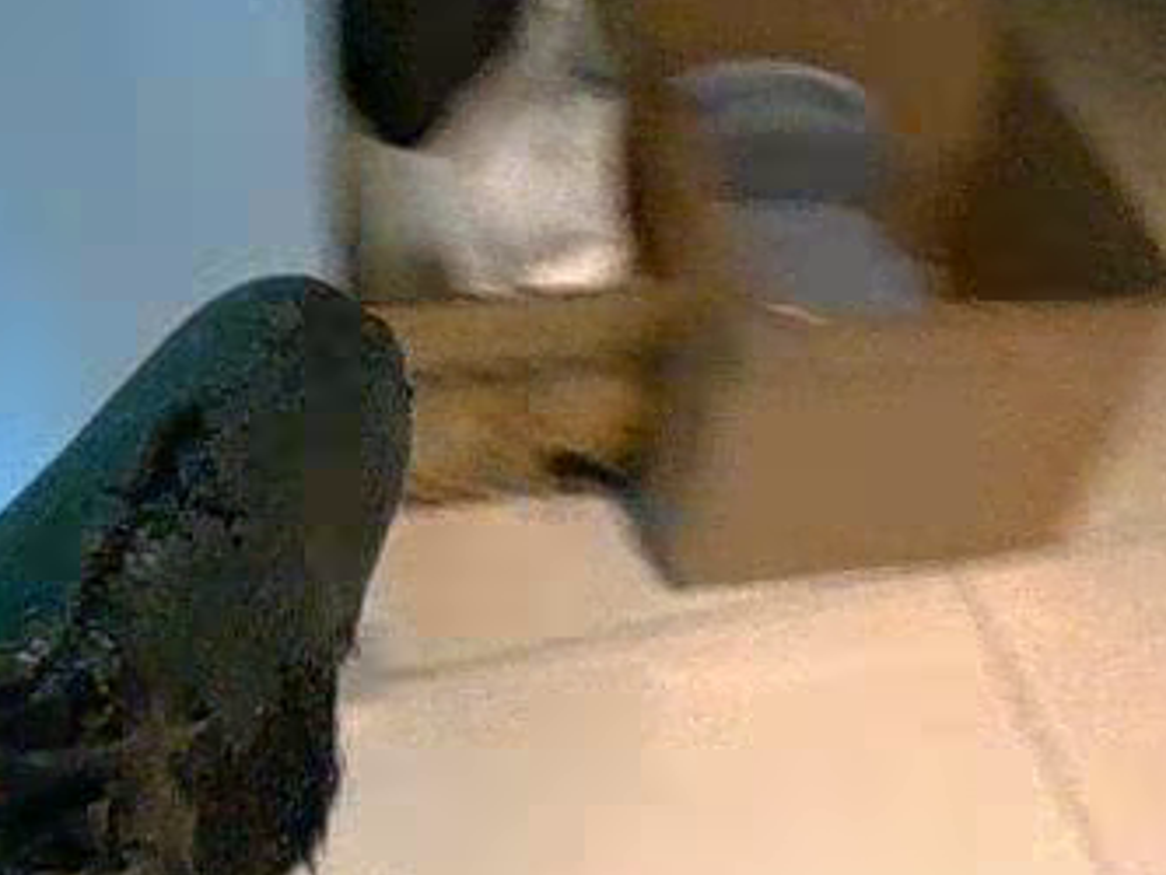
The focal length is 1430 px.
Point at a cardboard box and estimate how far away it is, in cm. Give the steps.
Position in the image: (817, 446)
Opposite edges: (660, 276), (1164, 262)
Span in the image = √((1164 - 660)² + (276 - 262)²) = 504 px
True span ≈ 32.6 cm
Depth = focal length × true span / span in the image = 1430 × 32.6 / 504 = 92.5 cm
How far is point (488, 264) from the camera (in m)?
0.935
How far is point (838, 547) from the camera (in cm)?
99.0
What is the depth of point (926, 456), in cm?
94.2
